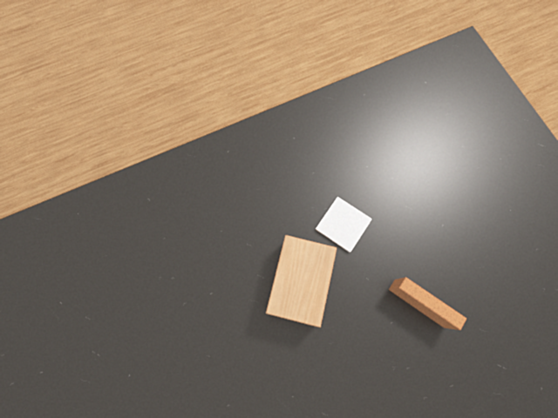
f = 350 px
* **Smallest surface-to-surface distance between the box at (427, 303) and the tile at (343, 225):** 6 centimeters
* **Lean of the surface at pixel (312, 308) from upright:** 90°
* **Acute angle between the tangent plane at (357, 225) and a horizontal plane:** 0°
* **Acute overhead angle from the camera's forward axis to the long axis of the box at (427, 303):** 55°
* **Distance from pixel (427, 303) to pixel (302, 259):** 13 centimeters
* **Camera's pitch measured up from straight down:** 15°
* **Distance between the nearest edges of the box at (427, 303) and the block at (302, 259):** 7 centimeters
